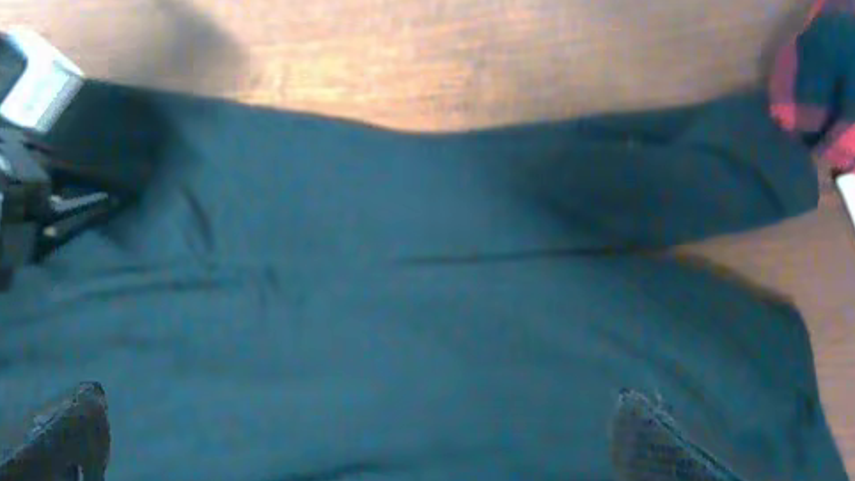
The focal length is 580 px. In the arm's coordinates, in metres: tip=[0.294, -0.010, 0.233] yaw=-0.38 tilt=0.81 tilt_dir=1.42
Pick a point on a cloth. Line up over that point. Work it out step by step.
Cloth: pixel (373, 306)
Spot straight below the gripper: (462, 432)
Error right in the image ≈ -0.049 m
Error up in the image ≈ 0.072 m
Image right, in the arm's axes = (cos(yaw), sin(yaw)) = (cos(-0.38), sin(-0.38)) = (0.929, -0.371)
Image up, in the arm's axes = (-sin(yaw), cos(yaw)) = (0.371, 0.929)
Move = error right × image right + error up × image up = -0.049 × (0.929, -0.371) + 0.072 × (0.371, 0.929) = (-0.019, 0.085) m
Target = tip + move = (0.294, -0.010) + (-0.019, 0.085) = (0.275, 0.075) m
Length of the move = √((-0.019)² + 0.085²) = 0.087 m
Lined up before moving (within 0.02 m)? 0.087 ≥ 0.02, so no
